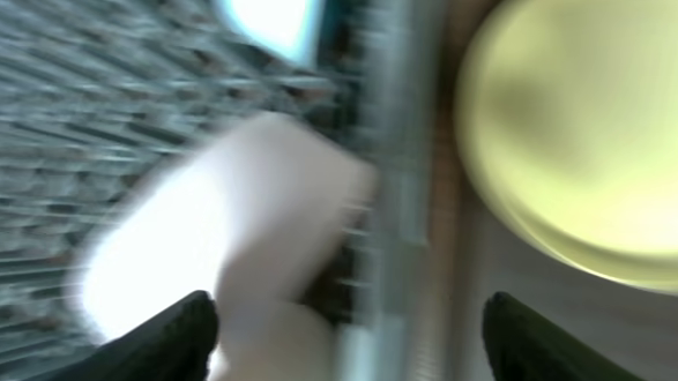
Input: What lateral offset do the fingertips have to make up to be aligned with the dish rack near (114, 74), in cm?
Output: From here, 19.9 cm to the left.
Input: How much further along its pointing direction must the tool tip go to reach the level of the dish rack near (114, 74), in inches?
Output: Roughly 10.2 in.
